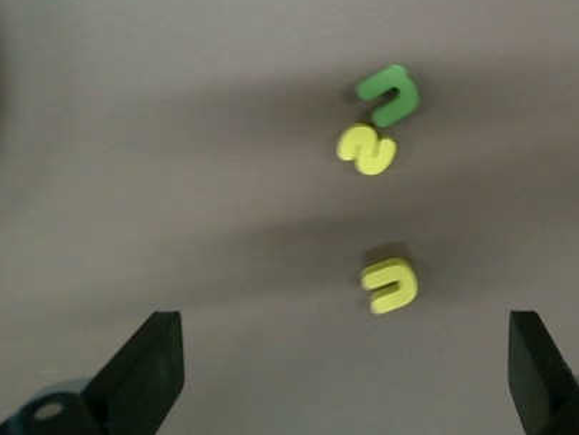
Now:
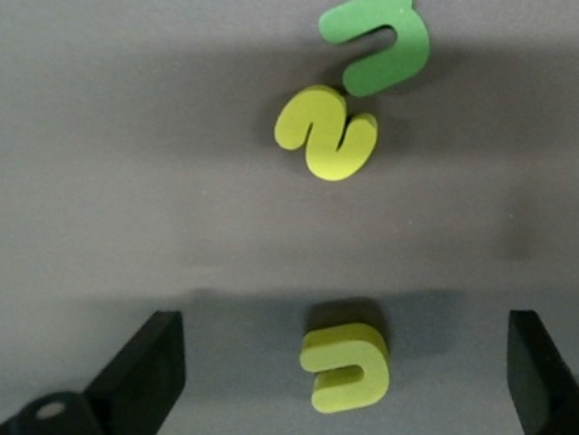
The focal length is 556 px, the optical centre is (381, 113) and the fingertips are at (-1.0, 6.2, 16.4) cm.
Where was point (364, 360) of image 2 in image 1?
[400, 277]
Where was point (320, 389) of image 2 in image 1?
[376, 298]
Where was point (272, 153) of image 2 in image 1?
[335, 162]
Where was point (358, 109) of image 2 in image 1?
[384, 133]
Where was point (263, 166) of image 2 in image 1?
[331, 171]
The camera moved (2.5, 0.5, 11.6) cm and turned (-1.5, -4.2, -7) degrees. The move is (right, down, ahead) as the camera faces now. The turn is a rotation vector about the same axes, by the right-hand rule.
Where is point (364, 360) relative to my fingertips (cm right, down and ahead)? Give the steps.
Same point in image 1: (400, 277)
Lens distortion: small
Corrected for the turn = (400, 277) rotated by (1.5, 4.2, 7) degrees = (421, 265)
Shift in y = 265 - 360 = -95 px
Pixels from centre = 265 - 113 = 152 px
Depth = (focal length · move down - pixels from centre · move ahead) / shift = (556 · 0.5 - 152 · 11.6) / (-95) = (278 - 1763.2) / (-95) = -1485.2 / (-95) = 15.6 cm
Right of the camera = (x - centre x) · depth / focal length = (364 - 381) · 15.6 / 556 = -0.5 cm
Down from the camera = (y - centre y) · depth / focal length = (360 - 113) · 15.6 / 556 = 6.9 cm
Offset = (right, down, depth) - fingertips = (-0.5, 6.9, 15.6) - (-1.0, 6.2, 16.4) = (0.5, 0.7, -0.8) cm
Would the fingertips close on that exact spot? yes
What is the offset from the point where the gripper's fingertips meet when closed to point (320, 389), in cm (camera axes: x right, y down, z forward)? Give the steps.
Same point in image 1: (376, 298)
Lens distortion: small
Corrected for the turn = (376, 298) rotated by (1.5, 4.2, 7) degrees = (395, 283)
Shift in y = 283 - 389 = -106 px
Pixels from centre = 283 - 113 = 170 px
Depth = (focal length · move down - pixels from centre · move ahead) / shift = (556 · 0.5 - 170 · 11.6) / (-106) = (278 - 1972) / (-106) = -1694 / (-106) = 16.0 cm
Right of the camera = (x - centre x) · depth / focal length = (320 - 381) · 16.0 / 556 = -1.8 cm
Down from the camera = (y - centre y) · depth / focal length = (389 - 113) · 16.0 / 556 = 7.9 cm
Offset = (right, down, depth) - fingertips = (-1.8, 7.9, 16.0) - (-1.0, 6.2, 16.4) = (-0.8, 1.7, -0.4) cm
Would the fingertips close on that exact spot? maybe
